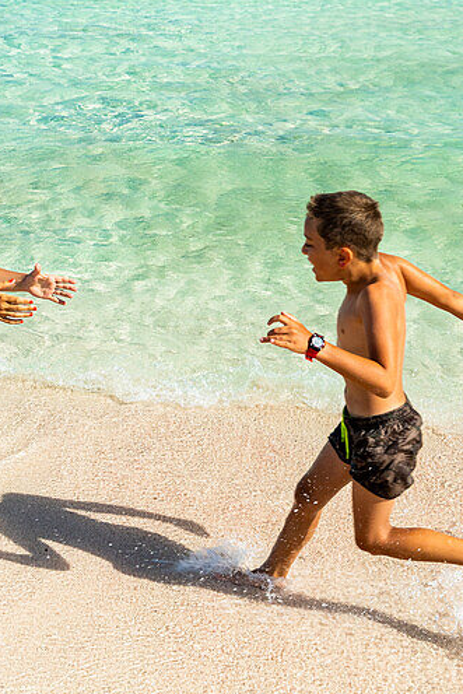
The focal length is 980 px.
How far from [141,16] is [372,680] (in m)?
15.3

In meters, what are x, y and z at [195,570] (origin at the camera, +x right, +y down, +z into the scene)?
(-0.14, 0.79, 3.56)

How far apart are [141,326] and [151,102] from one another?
5.66 meters

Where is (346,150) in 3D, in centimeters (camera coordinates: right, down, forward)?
(104, -181, 896)

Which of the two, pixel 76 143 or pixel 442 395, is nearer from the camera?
pixel 442 395

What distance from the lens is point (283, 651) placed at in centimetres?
318

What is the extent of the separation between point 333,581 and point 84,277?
3.11 m

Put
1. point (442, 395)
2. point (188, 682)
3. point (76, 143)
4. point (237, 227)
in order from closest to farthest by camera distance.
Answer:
point (188, 682) → point (442, 395) → point (237, 227) → point (76, 143)

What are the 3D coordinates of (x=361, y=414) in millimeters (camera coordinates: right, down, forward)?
(383, 196, 2992)

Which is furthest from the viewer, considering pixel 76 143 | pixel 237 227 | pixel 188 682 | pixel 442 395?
pixel 76 143

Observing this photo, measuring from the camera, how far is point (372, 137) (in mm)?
9403

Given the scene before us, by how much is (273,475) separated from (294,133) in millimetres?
5876

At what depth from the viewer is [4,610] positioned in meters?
3.26

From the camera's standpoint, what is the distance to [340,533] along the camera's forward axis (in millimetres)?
3797

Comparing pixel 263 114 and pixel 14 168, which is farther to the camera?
pixel 263 114

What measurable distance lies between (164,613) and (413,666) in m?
0.80

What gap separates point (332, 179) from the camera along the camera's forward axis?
817cm

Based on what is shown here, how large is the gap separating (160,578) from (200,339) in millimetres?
2036

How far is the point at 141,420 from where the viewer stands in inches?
178

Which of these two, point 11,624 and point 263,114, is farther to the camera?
point 263,114

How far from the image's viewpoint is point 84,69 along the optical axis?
40.3ft

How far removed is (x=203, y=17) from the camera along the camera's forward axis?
1648 cm

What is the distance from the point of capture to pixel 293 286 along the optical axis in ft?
20.0
